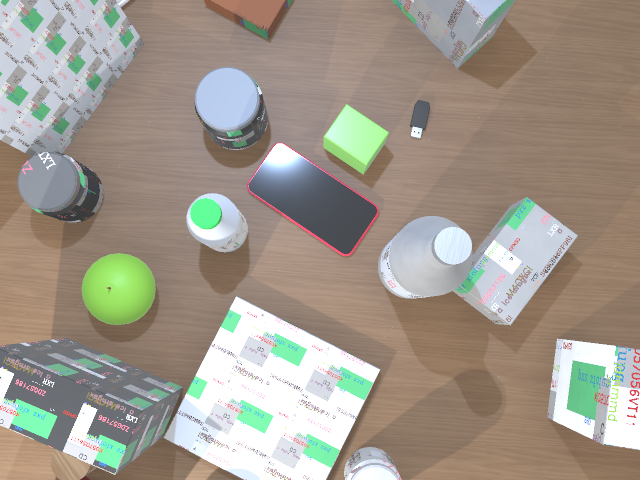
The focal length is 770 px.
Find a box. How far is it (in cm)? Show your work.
Location: (514, 261)
Edge pixels: (477, 309), (549, 214)
Apparent size = sqrt((549 - 477)^2 + (309 - 214)^2) = 119 px
Actual size ≈ 13.0 cm
Distance = focal length * actual size / apparent size = 770 * 13.0 / 119 = 84.1 cm
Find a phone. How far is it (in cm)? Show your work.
Location: (312, 199)
Edge pixels: (260, 164), (364, 233)
Apparent size = sqrt((364 - 260)^2 + (233 - 164)^2) = 125 px
Actual size ≈ 14.9 cm
Distance = focal length * actual size / apparent size = 770 * 14.9 / 125 = 91.8 cm
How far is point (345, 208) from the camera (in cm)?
90.8
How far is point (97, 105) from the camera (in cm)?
92.6
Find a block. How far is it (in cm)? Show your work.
Location: (355, 139)
Edge pixels: (333, 124), (377, 154)
Apparent size = sqrt((377 - 333)^2 + (154 - 124)^2) = 53 px
Actual size ≈ 6.1 cm
Distance = focal length * actual size / apparent size = 770 * 6.1 / 53 = 88.6 cm
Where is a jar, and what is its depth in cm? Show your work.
Location: (60, 187)
Edge pixels: (21, 168), (98, 206)
Apparent size = sqrt((98 - 21)^2 + (206 - 168)^2) = 86 px
Actual size ≈ 10.0 cm
Distance = focal length * actual size / apparent size = 770 * 10.0 / 86 = 89.5 cm
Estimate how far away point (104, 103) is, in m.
0.929
